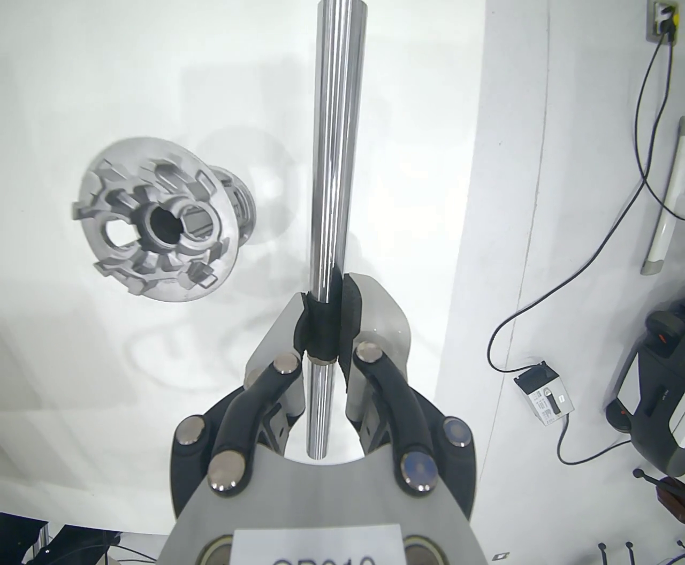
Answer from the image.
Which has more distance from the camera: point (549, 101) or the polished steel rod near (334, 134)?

Point (549, 101)

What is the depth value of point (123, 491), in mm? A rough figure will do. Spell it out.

Two hundred fifty millimetres

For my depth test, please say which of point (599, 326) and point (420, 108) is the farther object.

Point (599, 326)

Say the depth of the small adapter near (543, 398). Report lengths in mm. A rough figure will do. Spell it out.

Seven hundred ninety-nine millimetres

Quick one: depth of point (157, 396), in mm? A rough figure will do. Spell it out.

One hundred ninety-six millimetres

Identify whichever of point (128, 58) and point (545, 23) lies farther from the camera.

Point (545, 23)

